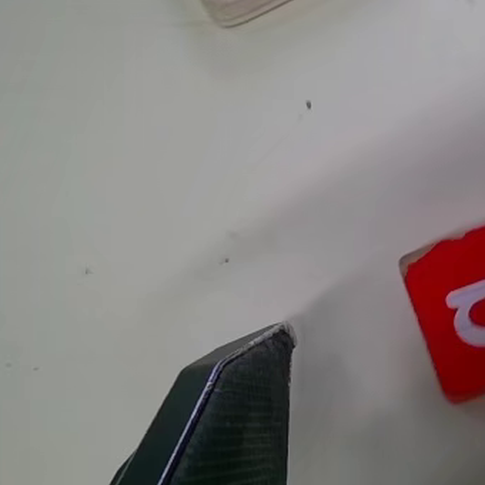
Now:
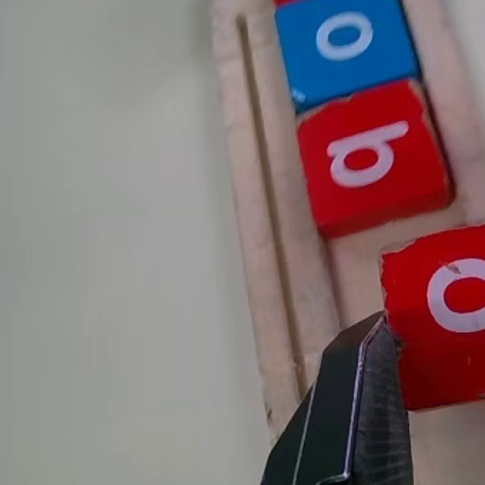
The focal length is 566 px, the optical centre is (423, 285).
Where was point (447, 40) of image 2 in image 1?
out of view
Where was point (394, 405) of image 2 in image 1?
on the gripper
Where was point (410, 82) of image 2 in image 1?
out of view
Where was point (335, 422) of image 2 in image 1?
on the gripper
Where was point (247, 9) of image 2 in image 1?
out of view
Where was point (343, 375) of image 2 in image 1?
on the gripper
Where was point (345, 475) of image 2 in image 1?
on the gripper
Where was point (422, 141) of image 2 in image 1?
out of view
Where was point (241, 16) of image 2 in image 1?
out of view
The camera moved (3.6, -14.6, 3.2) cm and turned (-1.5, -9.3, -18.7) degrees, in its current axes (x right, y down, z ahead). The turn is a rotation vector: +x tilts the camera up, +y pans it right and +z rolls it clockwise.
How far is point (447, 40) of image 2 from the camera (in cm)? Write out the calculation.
In image 1: out of view, so can't triangulate
Depth by eye ~ 13.2 cm
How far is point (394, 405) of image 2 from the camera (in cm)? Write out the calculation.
In image 1: it moves with the camera, so can't triangulate
Depth by eye ~ 8.9 cm
